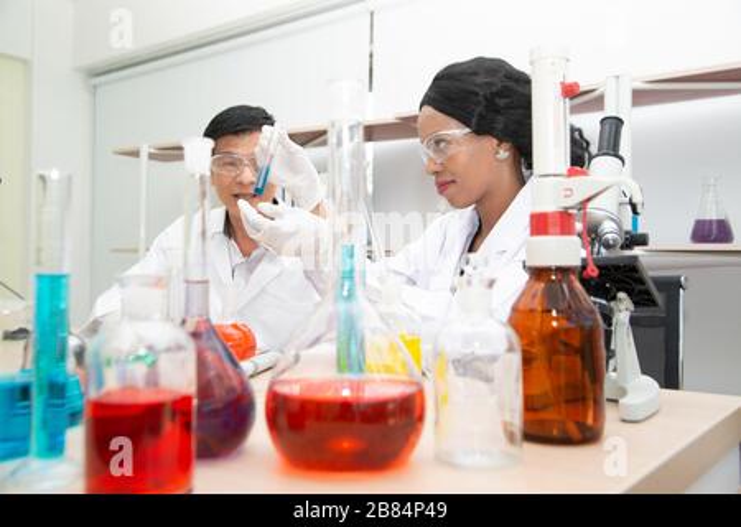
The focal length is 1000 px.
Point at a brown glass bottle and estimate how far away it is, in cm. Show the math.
Position in the image: (560, 358)
Edges: (550, 267), (568, 443)
Span in pixels = √((568 - 550)² + (443 - 267)²) = 177 px
True span ≈ 15.9 cm
Distance from the camera = focal length × true span / span in pixels = 1000 × 15.9 / 177 = 89.8 cm
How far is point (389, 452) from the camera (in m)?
0.817
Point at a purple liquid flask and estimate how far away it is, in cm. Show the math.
Position in the image: (209, 351)
Edges: (190, 140), (226, 453)
Span in pixels = √((226 - 190)² + (453 - 140)²) = 315 px
True span ≈ 26.8 cm
Distance from the camera = focal length × true span / span in pixels = 1000 × 26.8 / 315 = 85.1 cm
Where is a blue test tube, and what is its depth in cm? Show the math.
Position in the image: (267, 163)
Edges: (257, 195), (275, 129)
Span in pixels = √((275 - 257)² + (195 - 129)²) = 68 px
True span ≈ 9.8 cm
Distance from the camera = focal length × true span / span in pixels = 1000 × 9.8 / 68 = 144.1 cm
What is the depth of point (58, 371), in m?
0.815
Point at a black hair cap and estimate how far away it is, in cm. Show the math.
Position in the image: (493, 104)
Edges: (437, 74), (587, 155)
Span in pixels = √((587 - 437)² + (155 - 74)²) = 170 px
True span ≈ 29.5 cm
Distance from the camera = focal length × true span / span in pixels = 1000 × 29.5 / 170 = 173.5 cm
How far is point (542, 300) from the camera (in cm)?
90.6
